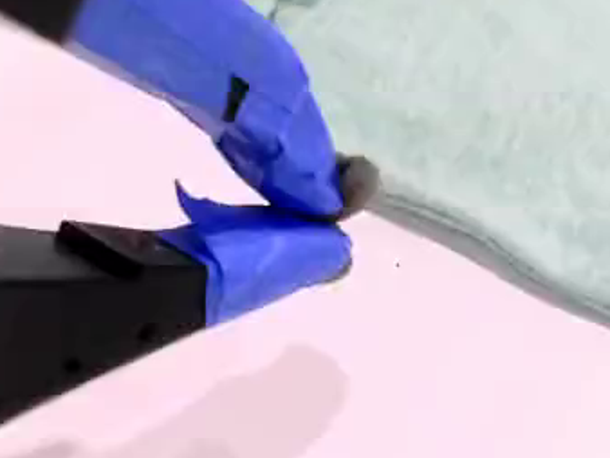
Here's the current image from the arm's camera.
Which is nearer to the camera, would you say: pixel (509, 383) or pixel (195, 179)? -> Pixel (509, 383), it seems.
distance from camera to pixel (408, 208)? -> The camera is 19.2 centimeters from pixel (408, 208).
distance camera pixel (201, 166) -> It's roughly 21.2 centimeters from the lens.
